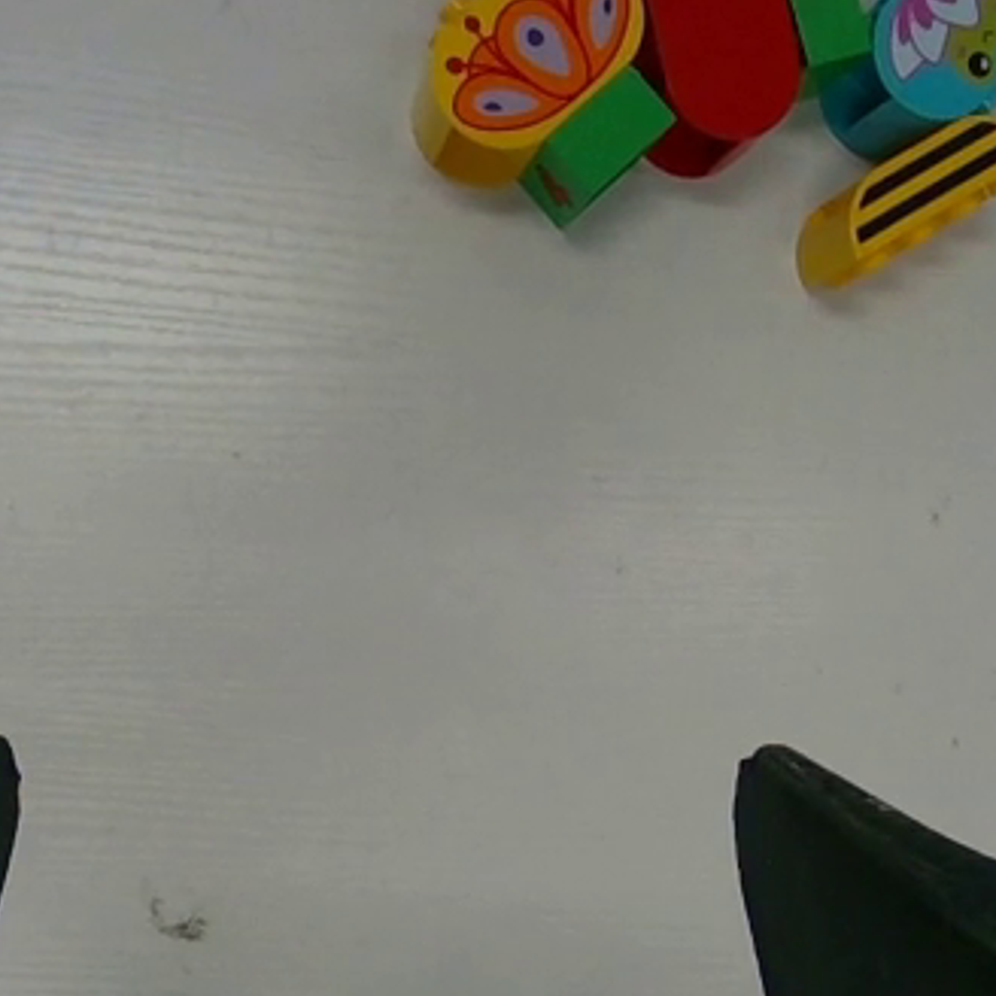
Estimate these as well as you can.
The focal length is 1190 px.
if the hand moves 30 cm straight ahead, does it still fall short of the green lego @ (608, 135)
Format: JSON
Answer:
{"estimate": false}
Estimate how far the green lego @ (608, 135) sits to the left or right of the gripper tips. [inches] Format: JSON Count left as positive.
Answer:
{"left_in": -2.2}
